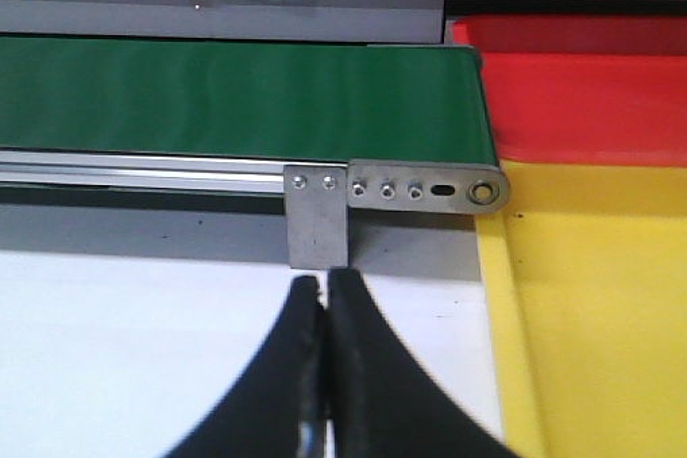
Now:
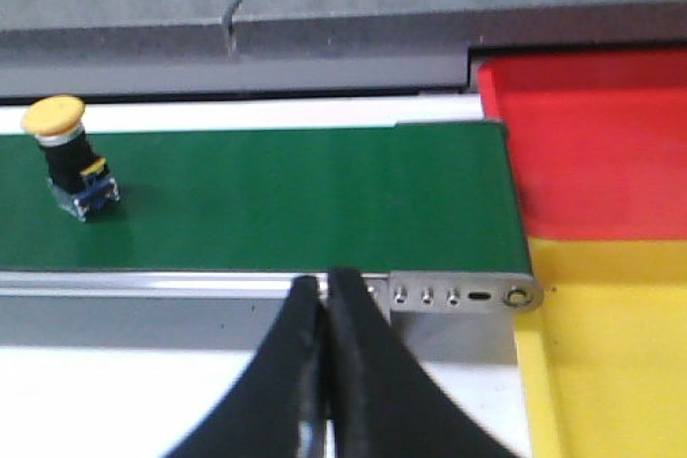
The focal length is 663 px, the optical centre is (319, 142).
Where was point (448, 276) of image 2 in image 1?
[410, 165]
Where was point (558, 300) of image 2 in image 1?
[523, 225]
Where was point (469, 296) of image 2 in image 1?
[431, 190]
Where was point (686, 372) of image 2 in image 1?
[656, 291]
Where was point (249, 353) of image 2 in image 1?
[193, 263]
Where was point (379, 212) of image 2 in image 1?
[343, 117]
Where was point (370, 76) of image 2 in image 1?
[343, 26]
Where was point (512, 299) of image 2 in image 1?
[477, 194]
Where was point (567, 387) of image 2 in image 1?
[531, 301]
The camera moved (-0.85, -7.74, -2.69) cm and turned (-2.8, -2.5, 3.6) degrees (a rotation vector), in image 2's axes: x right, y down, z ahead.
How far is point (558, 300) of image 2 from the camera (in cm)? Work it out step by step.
Match in image 1: (523, 225)
Lens distortion: small
Corrected for the turn = (523, 225) rotated by (2.8, 2.5, -3.6) degrees = (558, 179)
Parallax in y = 179 − 300 = -121 px
Pixels from centre = 179 − 142 = 37 px
Depth = (focal length × move down − pixels from centre × move ahead) ÷ parallax = (663 × (-7.74) − 37 × (-2.69)) ÷ (-121) = (-5131.62 − (-99.53)) ÷ (-121) = -5032.09 ÷ (-121) = 41.6 cm
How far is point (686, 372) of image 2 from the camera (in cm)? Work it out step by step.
Match in image 1: (656, 291)
Lens distortion: small
Corrected for the turn = (656, 291) rotated by (2.8, 2.5, -3.6) degrees = (698, 238)
Parallax in y = 238 − 372 = -134 px
Pixels from centre = 238 − 142 = 96 px
Depth = (focal length × move down − pixels from centre × move ahead) ÷ parallax = (663 × (-7.74) − 96 × (-2.69)) ÷ (-134) = (-5131.62 − (-258.24)) ÷ (-134) = -4873.38 ÷ (-134) = 36.4 cm
